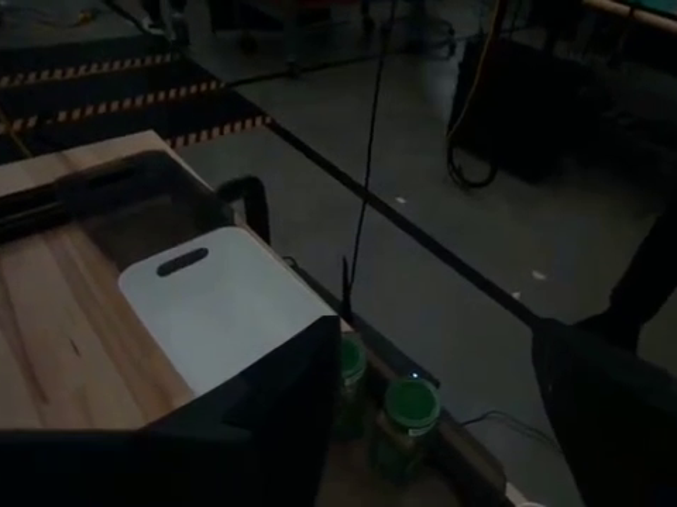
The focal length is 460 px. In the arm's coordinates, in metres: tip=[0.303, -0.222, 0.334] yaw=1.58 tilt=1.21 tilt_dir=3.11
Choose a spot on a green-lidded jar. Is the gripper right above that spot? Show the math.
Green-lidded jar: pixel (406, 417)
Where the gripper would land: below the image
Error right in the image ≈ 0.020 m
Error up in the image ≈ 0.110 m
Image right, in the arm's axes = (cos(yaw), sin(yaw)) = (cos(1.58), sin(1.58)) = (-0.009, 1.000)
Image up, in the arm's axes = (-sin(yaw), cos(yaw)) = (-1.000, -0.009)
Move = error right × image right + error up × image up = 0.020 × (-0.009, 1.000) + 0.110 × (-1.000, -0.009) = (-0.110, 0.019) m
Goal = tip + move = (0.303, -0.222) + (-0.110, 0.019) = (0.193, -0.203) m
Length of the move = √((-0.110)² + 0.019²) = 0.112 m
Lined up (within 0.02 m)? 0.112 ≥ 0.02, so no
